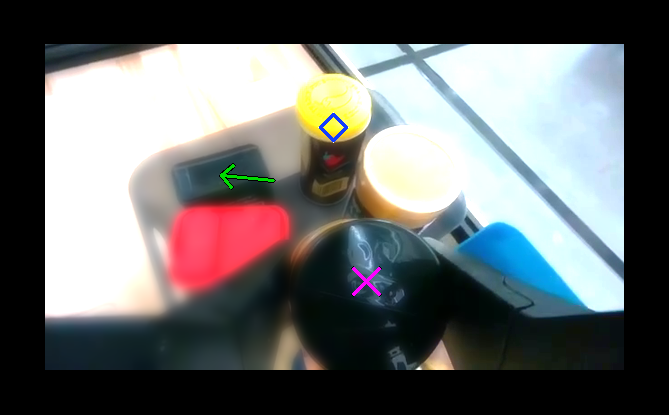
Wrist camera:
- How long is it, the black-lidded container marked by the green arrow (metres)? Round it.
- 0.06 meters
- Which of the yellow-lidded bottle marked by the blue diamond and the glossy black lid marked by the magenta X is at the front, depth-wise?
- The glossy black lid
